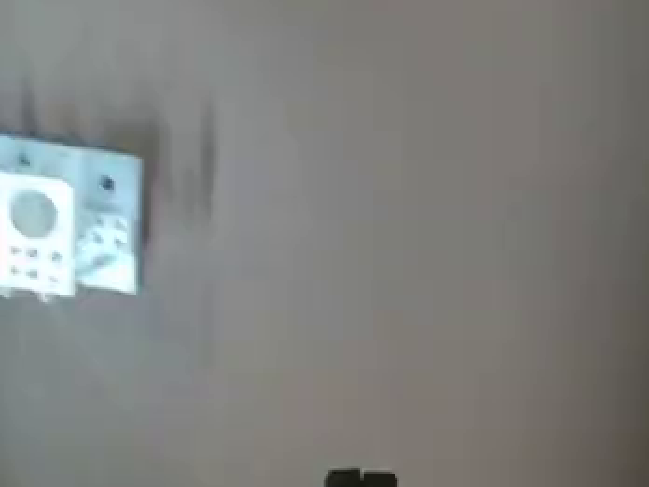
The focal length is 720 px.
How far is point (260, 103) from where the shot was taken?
48.8cm

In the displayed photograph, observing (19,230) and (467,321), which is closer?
(19,230)

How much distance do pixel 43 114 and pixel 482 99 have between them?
0.300m

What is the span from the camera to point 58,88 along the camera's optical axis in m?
0.513

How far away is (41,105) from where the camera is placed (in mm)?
519

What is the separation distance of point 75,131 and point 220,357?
18.9 cm

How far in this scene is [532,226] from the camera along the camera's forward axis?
1.549 ft

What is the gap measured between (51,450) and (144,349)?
0.125 metres

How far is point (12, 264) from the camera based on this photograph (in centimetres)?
44.9

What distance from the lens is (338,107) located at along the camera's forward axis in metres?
0.478

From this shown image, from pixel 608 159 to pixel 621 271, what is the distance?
77 mm

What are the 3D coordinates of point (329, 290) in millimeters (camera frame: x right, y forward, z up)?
(4, 513, -33)

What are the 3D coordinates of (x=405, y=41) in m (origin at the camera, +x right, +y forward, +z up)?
(0.052, 0.458, 0.128)

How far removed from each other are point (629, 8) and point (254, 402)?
1.233ft

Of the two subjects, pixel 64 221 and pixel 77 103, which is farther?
pixel 77 103

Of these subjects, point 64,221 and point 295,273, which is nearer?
point 64,221

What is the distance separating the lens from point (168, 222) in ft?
1.717

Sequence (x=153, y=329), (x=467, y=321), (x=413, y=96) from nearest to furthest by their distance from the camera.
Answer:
(x=413, y=96) → (x=467, y=321) → (x=153, y=329)

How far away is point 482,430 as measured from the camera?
0.518 meters

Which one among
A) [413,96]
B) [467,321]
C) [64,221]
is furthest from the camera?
[467,321]

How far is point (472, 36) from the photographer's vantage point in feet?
1.473

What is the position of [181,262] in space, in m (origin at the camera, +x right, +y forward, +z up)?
(-0.100, 0.530, -0.014)

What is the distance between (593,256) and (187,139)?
286 millimetres
